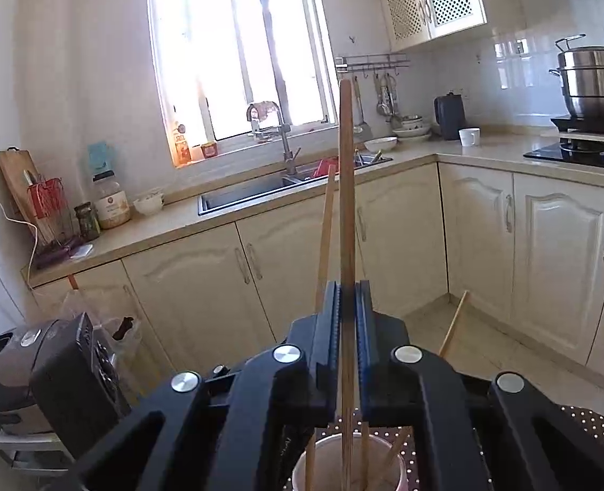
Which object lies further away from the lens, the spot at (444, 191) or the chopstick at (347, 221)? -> The spot at (444, 191)
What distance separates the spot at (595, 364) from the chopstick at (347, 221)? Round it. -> 1.2 m
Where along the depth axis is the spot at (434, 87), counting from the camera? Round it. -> 1.8 m
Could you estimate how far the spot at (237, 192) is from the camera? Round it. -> 1.4 m
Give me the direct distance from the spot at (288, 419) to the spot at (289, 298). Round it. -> 1.2 m
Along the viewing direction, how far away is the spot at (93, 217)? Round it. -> 1.2 m
